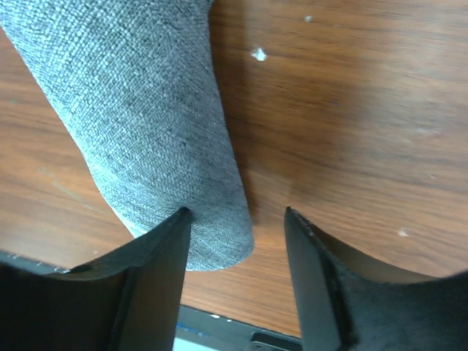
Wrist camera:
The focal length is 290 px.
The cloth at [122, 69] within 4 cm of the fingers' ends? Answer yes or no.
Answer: No.
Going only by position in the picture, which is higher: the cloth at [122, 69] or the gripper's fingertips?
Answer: The cloth at [122, 69].
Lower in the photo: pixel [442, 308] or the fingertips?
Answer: Pixel [442, 308].
